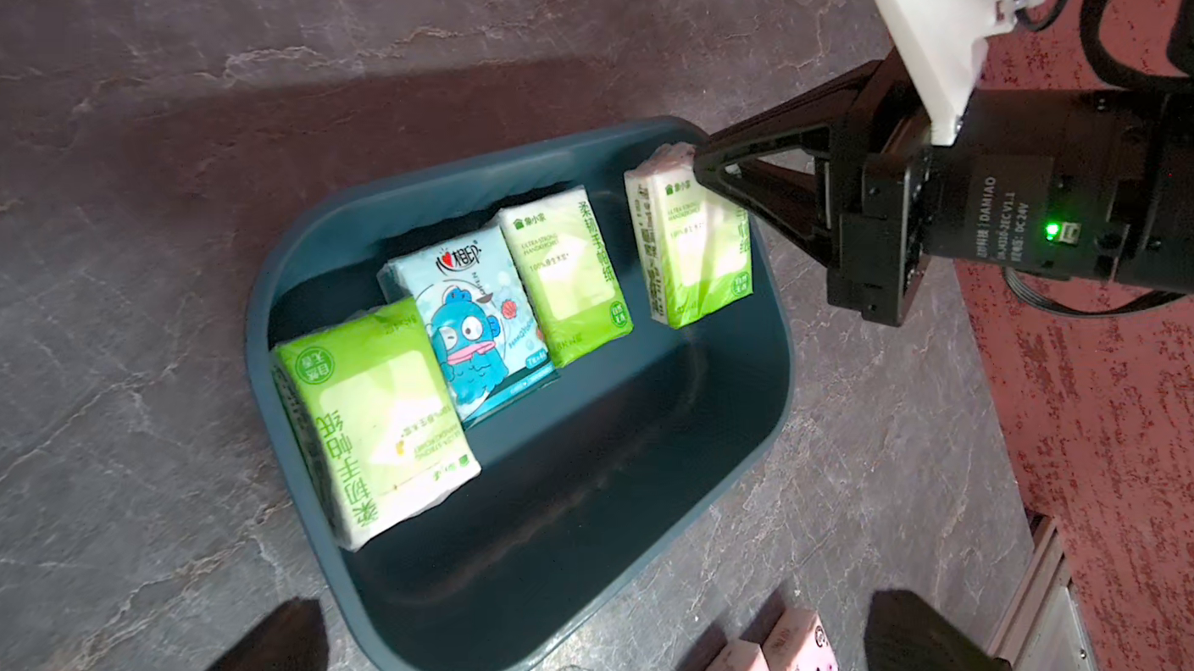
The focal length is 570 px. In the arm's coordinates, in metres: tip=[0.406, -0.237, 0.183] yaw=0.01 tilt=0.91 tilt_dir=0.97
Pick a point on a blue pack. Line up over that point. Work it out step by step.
Blue pack: at (460, 276)
Spot straight below the gripper: (370, 530)
Offset right in the picture ≈ 0.029 m
Offset up in the picture ≈ 0.091 m
Picture right, in the arm's axes = (cos(yaw), sin(yaw)) = (cos(0.01), sin(0.01)) = (1.000, 0.010)
Picture up, in the arm's axes = (-sin(yaw), cos(yaw)) = (-0.010, 1.000)
Move = offset right * picture right + offset up * picture up = 0.029 * (1.000, 0.010) + 0.091 * (-0.010, 1.000) = (0.028, 0.091) m
New position = tip + move = (0.406, -0.237) + (0.028, 0.091) = (0.434, -0.146) m
Distance to move = sqrt(0.028^2 + 0.091^2) = 0.095 m
Lined up before the move (within 0.02 m)? 0.095 >= 0.02, so no
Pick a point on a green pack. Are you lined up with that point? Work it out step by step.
Green pack: at (386, 453)
Spot straight below the gripper: (370, 530)
Offset right in the picture ≈ 0.003 m
Offset up in the picture ≈ 0.024 m
Picture right, in the arm's axes = (cos(yaw), sin(yaw)) = (cos(0.01), sin(0.01)) = (1.000, 0.010)
Picture up, in the arm's axes = (-sin(yaw), cos(yaw)) = (-0.010, 1.000)
Move = offset right * picture right + offset up * picture up = 0.003 * (1.000, 0.010) + 0.024 * (-0.010, 1.000) = (0.003, 0.024) m
New position = tip + move = (0.406, -0.237) + (0.003, 0.024) = (0.409, -0.213) m
Distance to move = sqrt(0.003^2 + 0.024^2) = 0.024 m
Lined up (within 0.02 m)? 0.024 >= 0.02, so no
